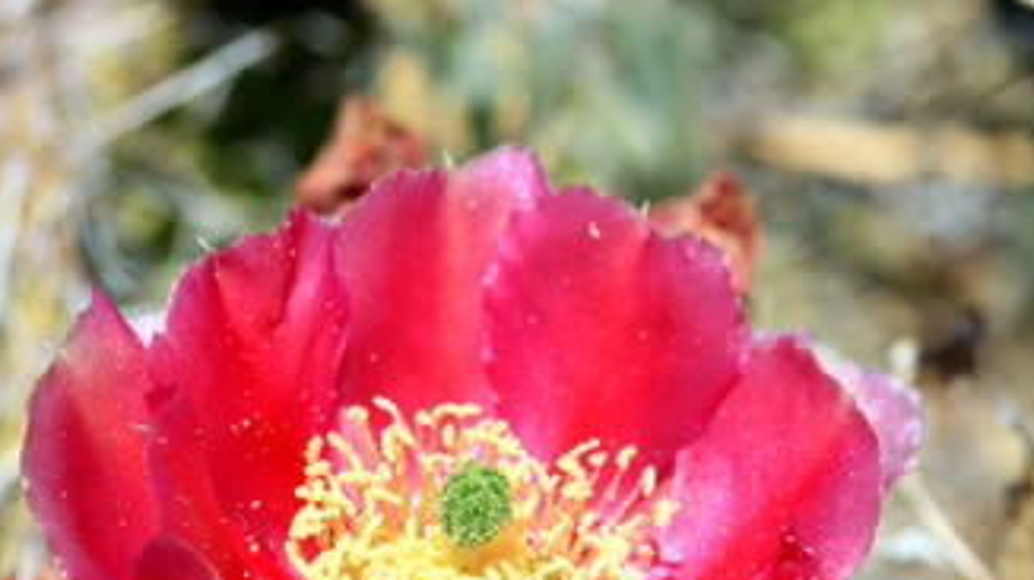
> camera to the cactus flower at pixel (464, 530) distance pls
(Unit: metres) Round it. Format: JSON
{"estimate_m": 0.21}
